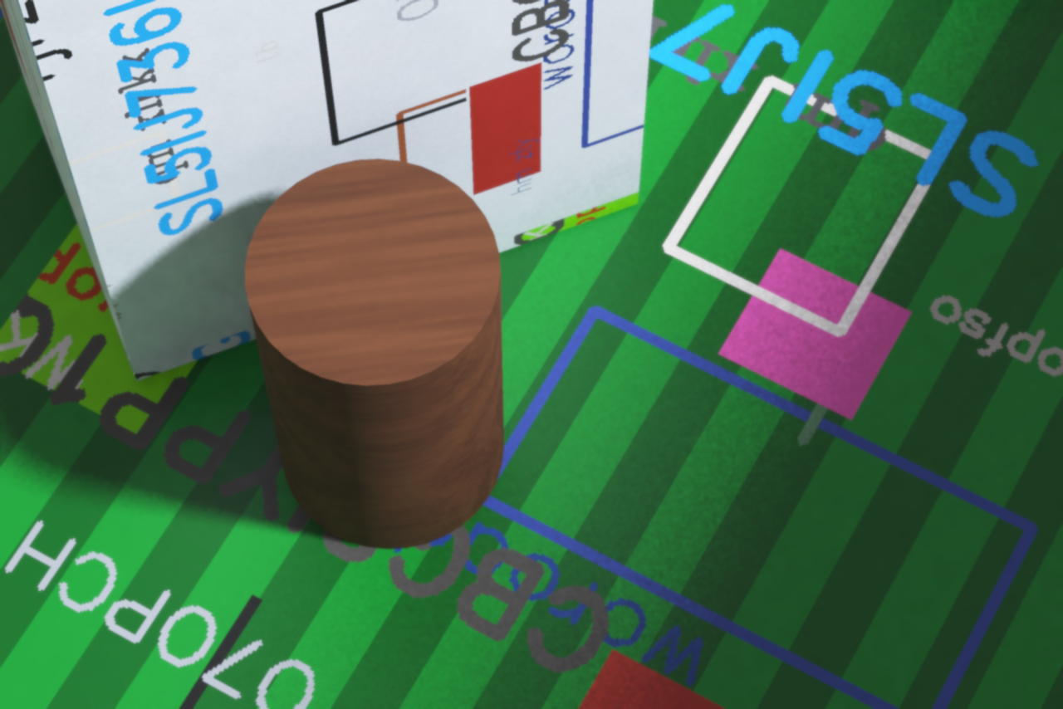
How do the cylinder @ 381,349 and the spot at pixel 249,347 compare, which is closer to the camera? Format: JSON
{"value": "cylinder @ 381,349"}
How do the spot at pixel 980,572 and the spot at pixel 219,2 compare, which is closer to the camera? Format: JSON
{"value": "spot at pixel 219,2"}
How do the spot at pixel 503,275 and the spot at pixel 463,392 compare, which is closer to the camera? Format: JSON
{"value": "spot at pixel 463,392"}
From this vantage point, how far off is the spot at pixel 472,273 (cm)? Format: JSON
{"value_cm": 41.2}
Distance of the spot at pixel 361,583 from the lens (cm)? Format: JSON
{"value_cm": 46.1}
